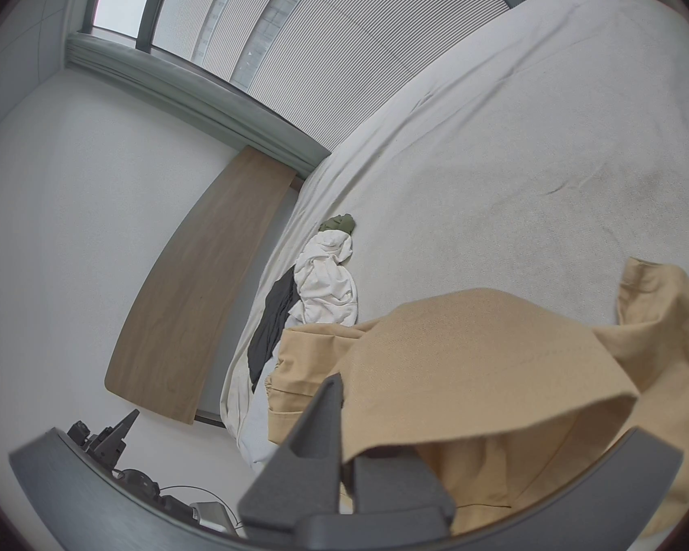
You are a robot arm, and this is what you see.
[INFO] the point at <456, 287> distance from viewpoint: 0.216 meters
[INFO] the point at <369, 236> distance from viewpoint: 0.405 meters
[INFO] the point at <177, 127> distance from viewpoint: 0.938 meters
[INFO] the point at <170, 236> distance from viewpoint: 0.817 meters
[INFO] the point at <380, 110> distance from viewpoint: 0.814 meters
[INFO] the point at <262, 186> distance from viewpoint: 1.132 meters
